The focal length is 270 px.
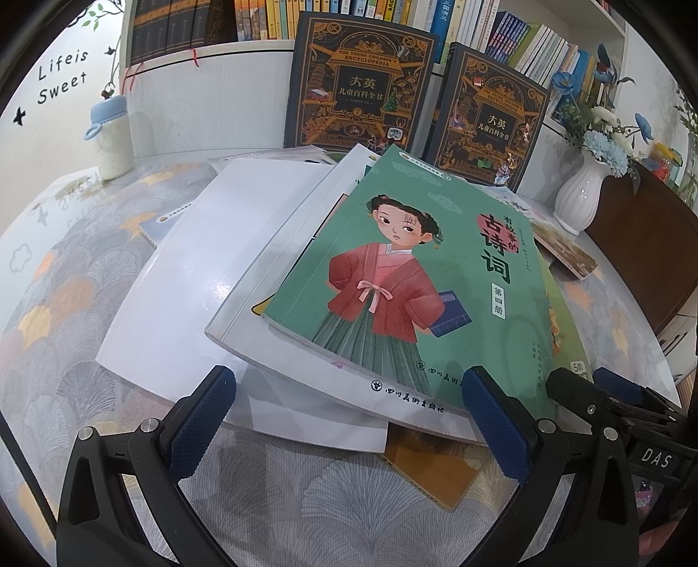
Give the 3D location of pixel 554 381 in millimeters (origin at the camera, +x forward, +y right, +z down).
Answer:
(113, 120, 53)

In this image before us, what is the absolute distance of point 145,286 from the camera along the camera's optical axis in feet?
0.446

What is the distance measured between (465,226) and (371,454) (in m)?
0.170

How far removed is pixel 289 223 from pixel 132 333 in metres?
0.117

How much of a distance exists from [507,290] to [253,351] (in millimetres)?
159

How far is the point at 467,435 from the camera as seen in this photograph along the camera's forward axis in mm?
101

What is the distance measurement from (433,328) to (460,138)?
14.74 inches

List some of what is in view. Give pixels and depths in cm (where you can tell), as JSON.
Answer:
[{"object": "bookshelf", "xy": [262, 21]}, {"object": "blue-capped bottle", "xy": [111, 140]}, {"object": "dark cabinet", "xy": [645, 244]}, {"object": "green poetry book", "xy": [415, 279], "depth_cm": 14.2}, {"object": "large white book", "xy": [271, 279], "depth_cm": 12.7}, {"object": "brown-orange book", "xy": [432, 470], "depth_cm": 10.2}]

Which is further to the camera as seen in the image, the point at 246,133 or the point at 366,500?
the point at 246,133

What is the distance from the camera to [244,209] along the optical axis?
0.617 ft

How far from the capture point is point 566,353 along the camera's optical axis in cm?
14.3

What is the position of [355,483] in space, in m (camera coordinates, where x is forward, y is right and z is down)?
(0.098, 0.004, 0.086)

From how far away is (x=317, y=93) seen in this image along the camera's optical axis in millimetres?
307

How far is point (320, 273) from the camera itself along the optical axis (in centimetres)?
12.7

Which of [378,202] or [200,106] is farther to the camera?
[200,106]

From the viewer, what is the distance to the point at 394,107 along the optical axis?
32.7 cm

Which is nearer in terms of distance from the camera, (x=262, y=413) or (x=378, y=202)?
(x=262, y=413)

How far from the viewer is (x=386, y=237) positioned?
0.155m
